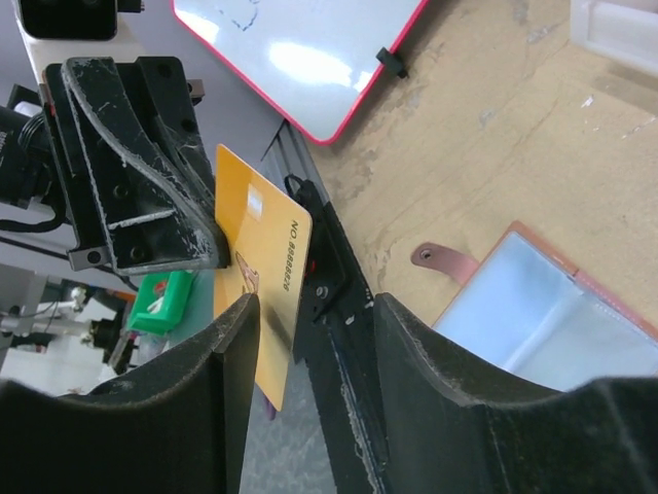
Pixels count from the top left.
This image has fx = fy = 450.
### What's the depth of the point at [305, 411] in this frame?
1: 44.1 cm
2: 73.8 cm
1

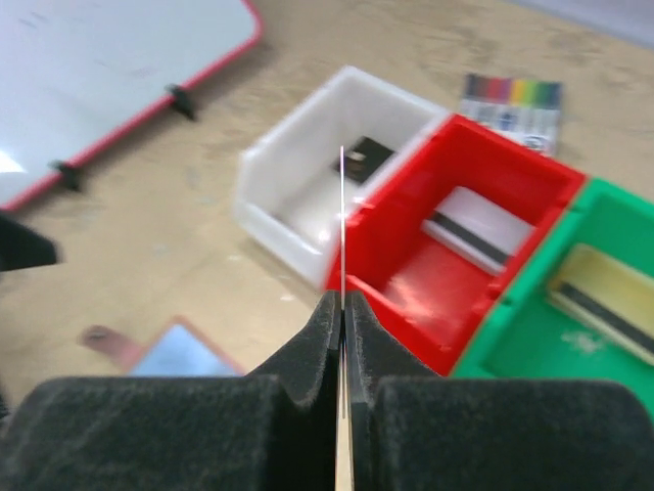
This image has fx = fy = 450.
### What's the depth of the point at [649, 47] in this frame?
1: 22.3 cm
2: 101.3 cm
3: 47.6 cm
3

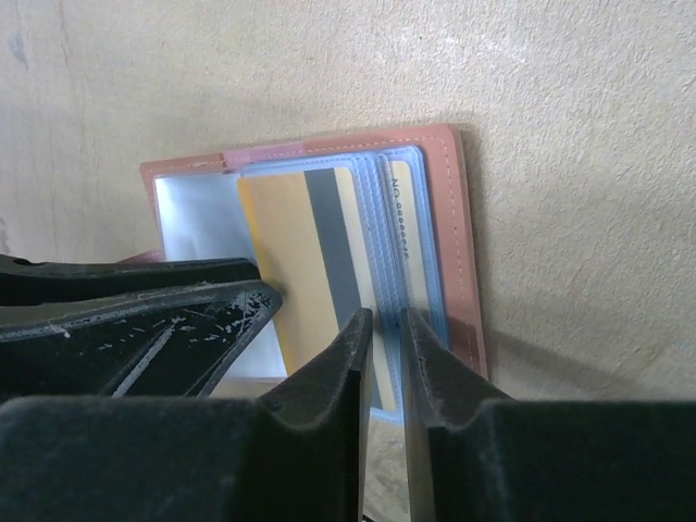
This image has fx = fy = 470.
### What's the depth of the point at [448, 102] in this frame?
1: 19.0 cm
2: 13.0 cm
2

